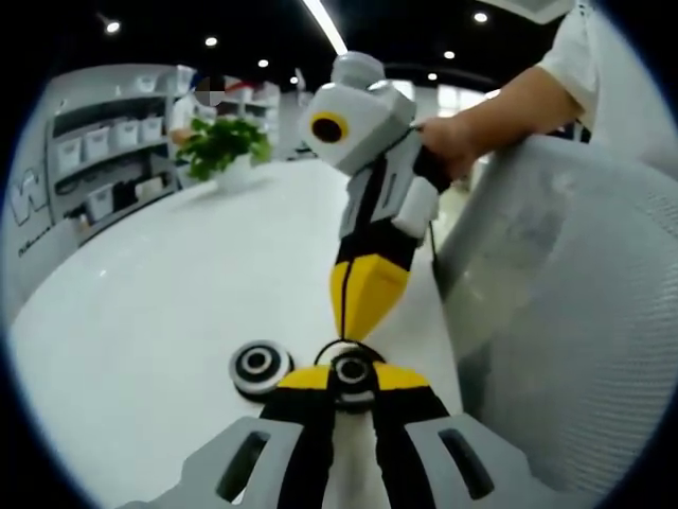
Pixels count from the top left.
is the metal wheel at (352,373) further away than 7 centimetres from cam
1: No 2: Yes
Answer: 2
Looking at this photo, is the spot at pixel (441,336) farther from the camera than the spot at pixel (321,228)?
1: No 2: Yes
Answer: 1
the camera and the spot at pixel (429,255) less than 54 centimetres apart?
1: Yes 2: No
Answer: 1
Is the spot at pixel (313,356) farther from the camera than the spot at pixel (167,152)?
1: Yes 2: No
Answer: 2
